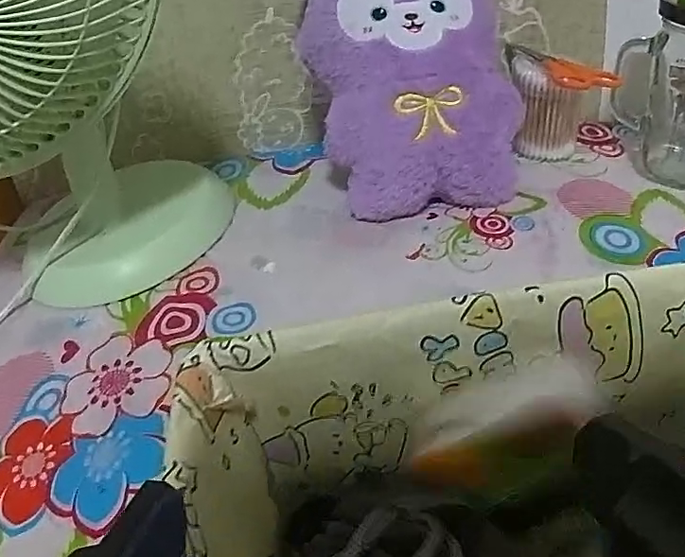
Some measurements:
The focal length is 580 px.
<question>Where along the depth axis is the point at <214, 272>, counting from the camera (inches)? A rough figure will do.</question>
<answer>Approx. 15 inches</answer>
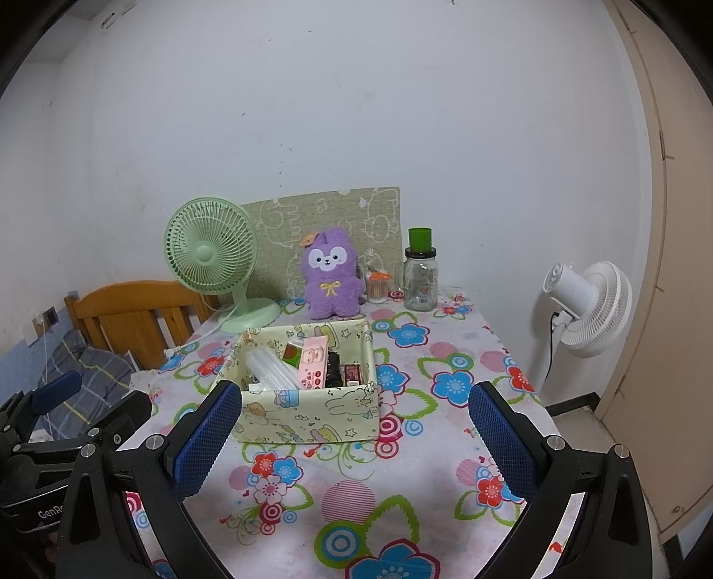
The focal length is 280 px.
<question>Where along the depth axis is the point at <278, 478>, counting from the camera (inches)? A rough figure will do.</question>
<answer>Approx. 11 inches</answer>
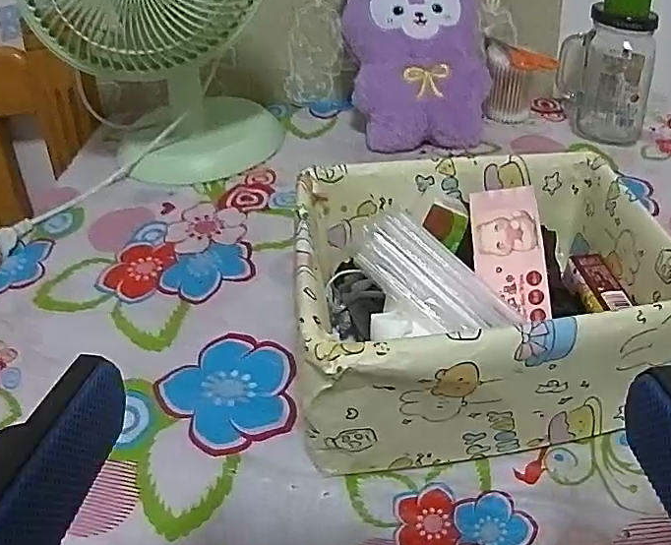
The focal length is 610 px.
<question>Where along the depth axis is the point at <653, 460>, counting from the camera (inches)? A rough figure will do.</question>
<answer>Approx. 4 inches</answer>
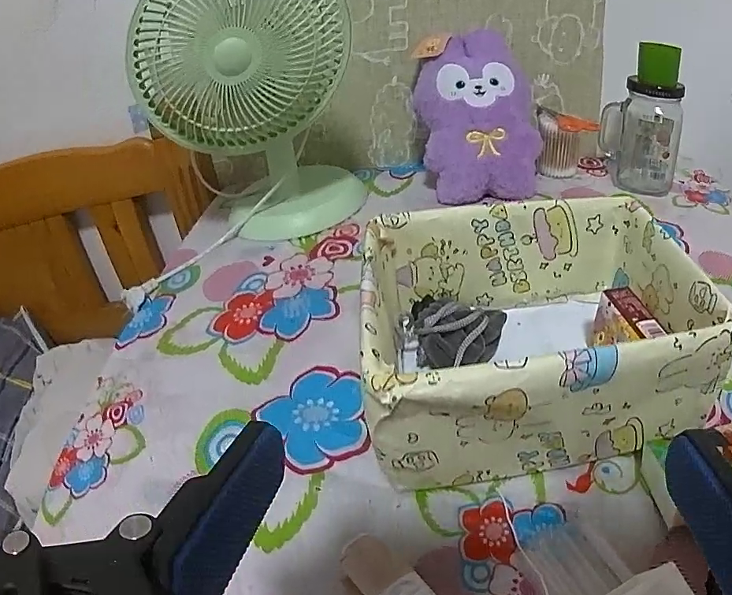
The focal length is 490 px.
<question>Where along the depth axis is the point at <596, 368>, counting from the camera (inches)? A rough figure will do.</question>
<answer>Approx. 8 inches</answer>
